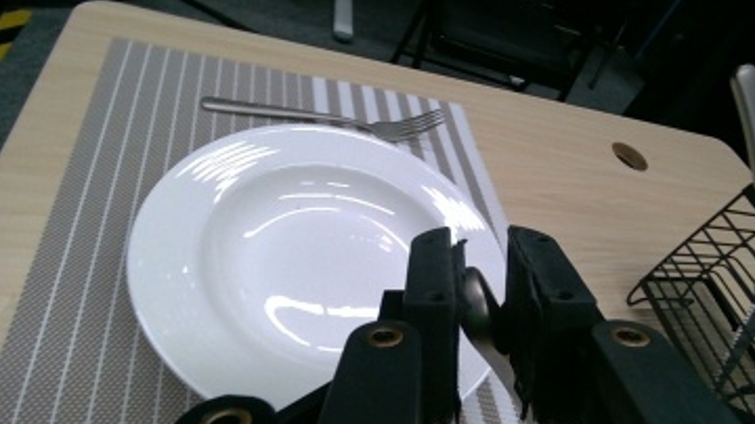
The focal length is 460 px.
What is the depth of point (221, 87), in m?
0.359
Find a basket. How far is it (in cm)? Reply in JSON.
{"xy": [697, 288], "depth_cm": 42.2}
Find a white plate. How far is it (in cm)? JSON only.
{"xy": [284, 219], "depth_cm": 29.3}
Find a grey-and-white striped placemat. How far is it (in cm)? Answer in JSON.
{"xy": [91, 397], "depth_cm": 20.4}
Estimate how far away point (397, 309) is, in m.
0.086
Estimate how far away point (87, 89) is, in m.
0.311
